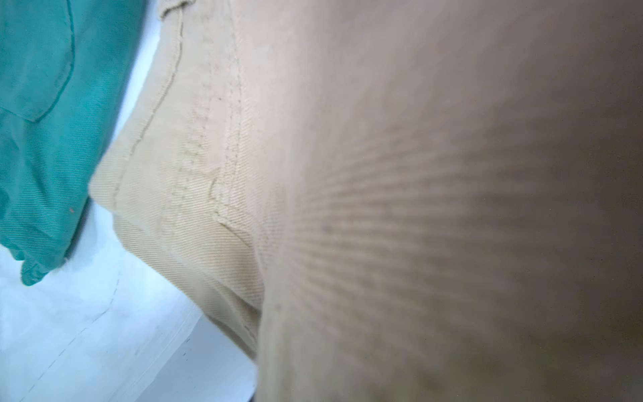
How much farther from the viewer is the spot at (115,340) than the spot at (161,147) (millimetres)? Number only. Answer: 72
How much farther from the viewer is the spot at (90,151) than the spot at (156,118) (millimetres)? Number only. Answer: 67
Could you work out the distance between the spot at (161,147) and the spot at (115,340) (millimetres)? Number only. Answer: 179
Could you estimate how far the spot at (73,309) is from the camera (millimetres)? Number only. Answer: 209
